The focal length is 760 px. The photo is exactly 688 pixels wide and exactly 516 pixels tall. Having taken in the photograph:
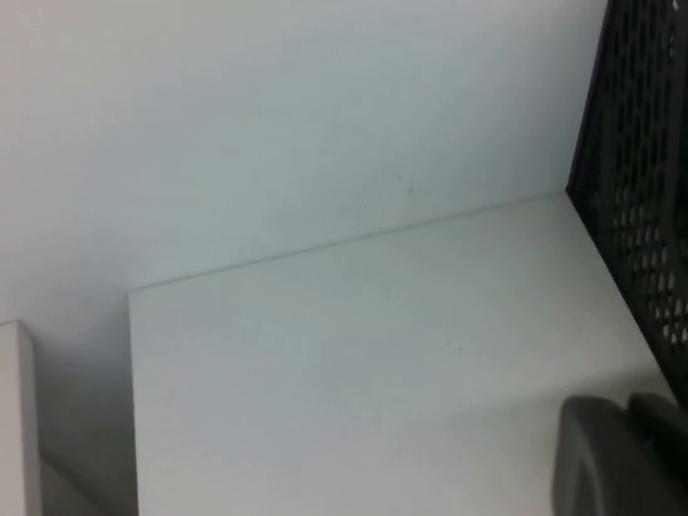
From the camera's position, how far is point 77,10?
0.47 metres

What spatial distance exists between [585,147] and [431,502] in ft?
1.09

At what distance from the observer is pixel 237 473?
589mm

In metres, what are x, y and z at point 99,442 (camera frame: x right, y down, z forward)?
(-0.293, 0.222, 0.906)

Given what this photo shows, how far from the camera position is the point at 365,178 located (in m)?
0.66

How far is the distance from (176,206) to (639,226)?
0.38 meters

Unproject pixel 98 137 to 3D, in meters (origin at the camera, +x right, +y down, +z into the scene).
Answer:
(-0.181, -0.089, 0.555)

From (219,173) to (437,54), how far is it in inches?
7.70

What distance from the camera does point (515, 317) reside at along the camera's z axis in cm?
65.8

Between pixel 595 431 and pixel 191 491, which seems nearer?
pixel 595 431

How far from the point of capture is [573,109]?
0.65 metres

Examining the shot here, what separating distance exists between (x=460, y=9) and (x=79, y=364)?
51.2 cm

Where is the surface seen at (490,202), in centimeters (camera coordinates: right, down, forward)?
(13.9, -5.3, 72.6)

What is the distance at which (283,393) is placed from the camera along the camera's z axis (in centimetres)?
63.0

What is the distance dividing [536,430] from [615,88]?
272 mm

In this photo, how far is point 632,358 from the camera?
0.63m

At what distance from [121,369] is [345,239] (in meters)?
0.29

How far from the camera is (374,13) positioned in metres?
0.53

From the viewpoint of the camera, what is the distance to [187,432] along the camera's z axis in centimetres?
61.4

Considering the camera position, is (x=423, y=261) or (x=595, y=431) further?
(x=423, y=261)
